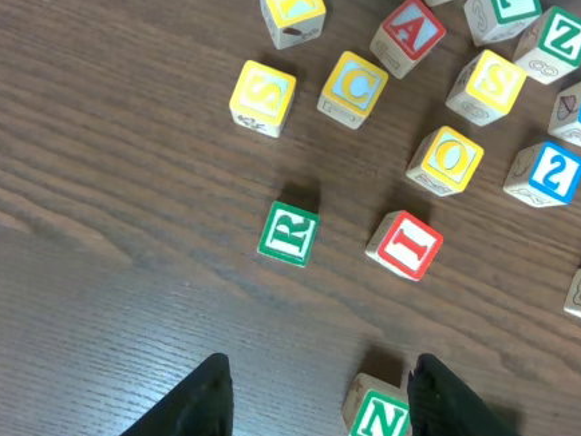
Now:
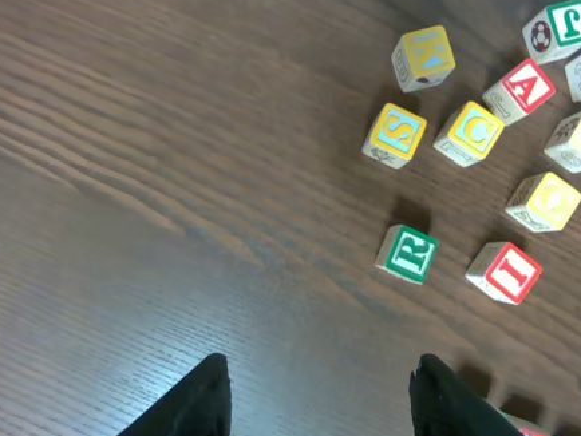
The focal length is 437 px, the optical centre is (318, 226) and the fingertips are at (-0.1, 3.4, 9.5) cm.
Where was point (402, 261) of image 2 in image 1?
[279, 243]
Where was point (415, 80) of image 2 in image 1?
[282, 32]
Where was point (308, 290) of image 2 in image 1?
[185, 285]
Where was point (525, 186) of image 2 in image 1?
[423, 145]
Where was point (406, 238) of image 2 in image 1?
[281, 216]
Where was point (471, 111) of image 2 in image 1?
[349, 63]
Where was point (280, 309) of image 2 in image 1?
[158, 310]
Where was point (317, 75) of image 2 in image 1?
[175, 36]
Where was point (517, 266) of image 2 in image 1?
[414, 237]
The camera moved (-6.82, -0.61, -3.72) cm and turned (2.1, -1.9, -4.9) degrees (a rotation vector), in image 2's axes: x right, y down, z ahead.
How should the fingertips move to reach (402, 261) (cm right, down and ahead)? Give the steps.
In image 1: (279, 243)
Lens distortion: small
With the camera's turn undone = (279, 243) rotated by (-2.1, 1.9, 4.9) degrees = (291, 256)
Disparity in x = 291 − 402 = -111 px
Pixels from centre = 291 − 318 = -27 px
Depth = (focal length × move right − pixels from centre × move ahead) ÷ disparity = (437 × (-6.82) − (-27) × (-3.72)) ÷ (-111) = (-2980.34 − 100.44) ÷ (-111) = -3080.78 ÷ (-111) = 27.8 cm
Right of the camera = (x − centre x) × depth ÷ focal length = (402 − 318) × 27.8 ÷ 437 = 5.3 cm
Down from the camera = (y − centre y) × depth ÷ focal length = (261 − 226) × 27.8 ÷ 437 = 2.2 cm
Offset = (right, down, depth) − fingertips = (5.3, 2.2, 27.8) − (-0.1, 3.4, 9.5) = (5.4, -1.2, 18.3) cm
Between the fingers? no
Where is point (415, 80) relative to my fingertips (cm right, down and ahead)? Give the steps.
In image 1: (282, 32)
Lens distortion: small
With the camera's turn undone = (282, 32) rotated by (-2.1, 1.9, 4.9) degrees = (313, 49)
Disparity in x = 313 − 415 = -102 px
Pixels from centre = 313 − 318 = -5 px
Depth = (focal length × move right − pixels from centre × move ahead) ÷ disparity = (437 × (-6.82) − (-5) × (-3.72)) ÷ (-102) = (-2980.34 − 18.6) ÷ (-102) = -2998.94 ÷ (-102) = 29.4 cm
Right of the camera = (x − centre x) × depth ÷ focal length = (415 − 318) × 29.4 ÷ 437 = 6.5 cm
Down from the camera = (y − centre y) × depth ÷ focal length = (80 − 226) × 29.4 ÷ 437 = -9.8 cm
Offset = (right, down, depth) − fingertips = (6.5, -9.8, 29.4) − (-0.1, 3.4, 9.5) = (6.6, -13.2, 19.9) cm
Between the fingers? no
